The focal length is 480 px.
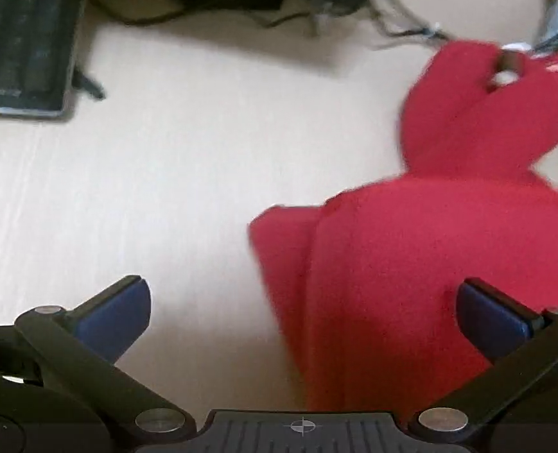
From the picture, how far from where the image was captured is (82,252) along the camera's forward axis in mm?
217

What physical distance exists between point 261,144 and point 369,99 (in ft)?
0.406

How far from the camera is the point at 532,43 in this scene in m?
0.550

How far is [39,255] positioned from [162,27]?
0.233 meters

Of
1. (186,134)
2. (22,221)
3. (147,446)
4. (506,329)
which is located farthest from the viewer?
(186,134)

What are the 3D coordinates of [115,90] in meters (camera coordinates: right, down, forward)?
(-0.109, -0.087, 0.295)

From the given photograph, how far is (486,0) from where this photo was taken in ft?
1.634

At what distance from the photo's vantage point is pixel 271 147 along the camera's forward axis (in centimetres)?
30.7

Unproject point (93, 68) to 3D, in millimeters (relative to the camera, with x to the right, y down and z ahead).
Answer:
(-129, -104, 299)

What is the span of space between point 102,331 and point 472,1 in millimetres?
561

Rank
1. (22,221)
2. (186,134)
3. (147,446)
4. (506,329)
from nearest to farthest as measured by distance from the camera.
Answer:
(147,446) < (506,329) < (22,221) < (186,134)

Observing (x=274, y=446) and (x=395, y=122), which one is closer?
(x=274, y=446)

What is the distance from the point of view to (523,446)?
0.054m

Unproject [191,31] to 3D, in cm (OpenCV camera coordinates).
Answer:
(-7.4, -15.8, 36.6)

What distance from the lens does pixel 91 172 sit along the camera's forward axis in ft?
0.815

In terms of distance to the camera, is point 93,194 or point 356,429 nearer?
point 356,429

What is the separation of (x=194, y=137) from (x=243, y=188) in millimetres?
48

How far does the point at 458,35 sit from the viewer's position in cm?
53.4

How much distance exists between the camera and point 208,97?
12.60 inches

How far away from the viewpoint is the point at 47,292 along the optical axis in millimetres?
197

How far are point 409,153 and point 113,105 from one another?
0.690ft

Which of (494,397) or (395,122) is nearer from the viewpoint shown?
(494,397)

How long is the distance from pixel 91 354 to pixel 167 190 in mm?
186
